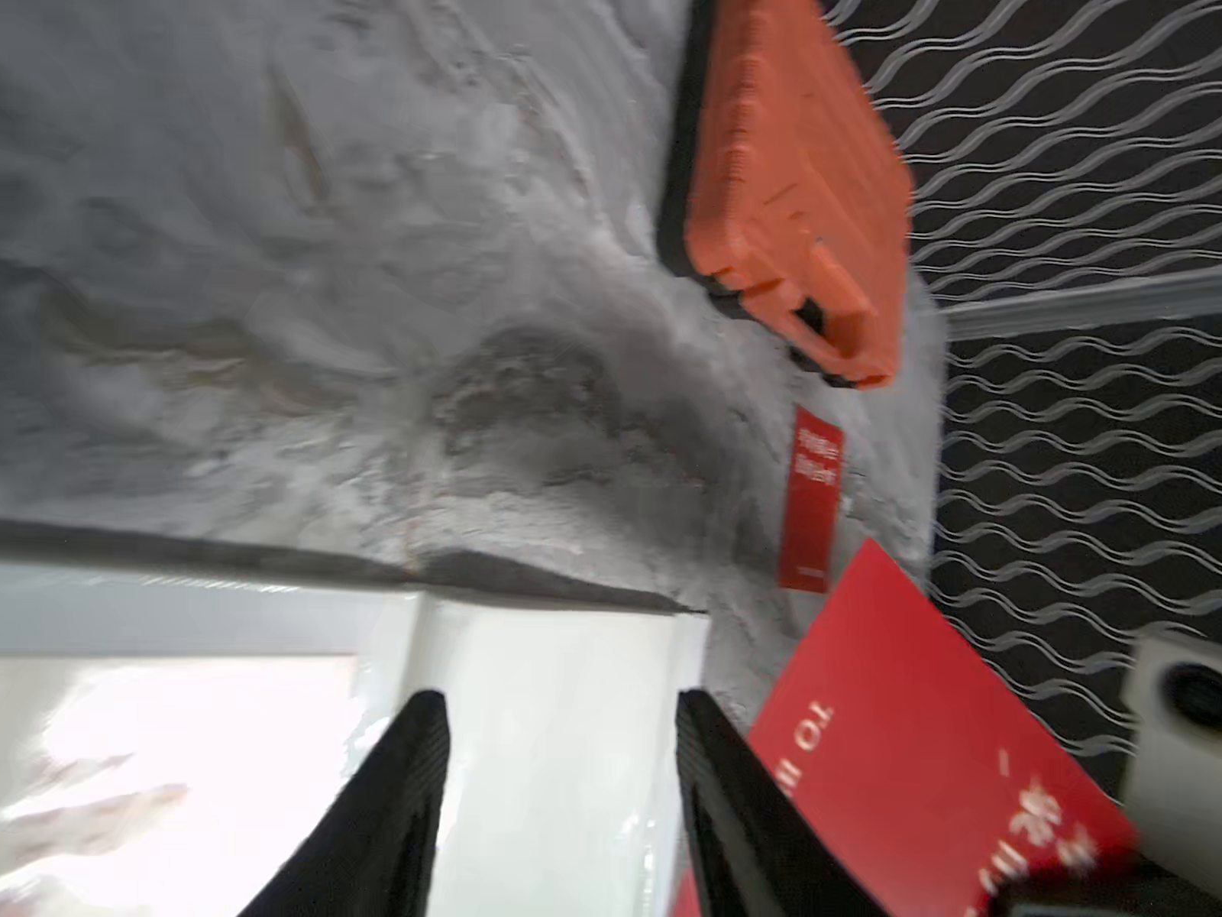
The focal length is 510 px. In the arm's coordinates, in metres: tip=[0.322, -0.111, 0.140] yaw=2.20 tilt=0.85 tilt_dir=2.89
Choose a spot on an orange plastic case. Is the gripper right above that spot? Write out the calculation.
Orange plastic case: at (800, 176)
Going straight down, the gripper lands at: (352, 596)
Error right in the picture ~ 0.246 m
Error up in the picture ~ 0.204 m
Picture right, in the arm's axes = (cos(yaw), sin(yaw)) = (cos(2.20), sin(2.20)) = (-0.589, 0.808)
Picture up, in the arm's axes = (-sin(yaw), cos(yaw)) = (-0.808, -0.589)
Move = error right * picture right + error up * picture up = 0.246 * (-0.589, 0.808) + 0.204 * (-0.808, -0.589) = (-0.310, 0.079) m
Goal = tip + move = (0.322, -0.111) + (-0.310, 0.079) = (0.012, -0.032) m
Distance to move = sqrt((-0.310)**2 + 0.079**2) = 0.320 m
Lined up (within 0.02 m)? 0.320 >= 0.02, so no
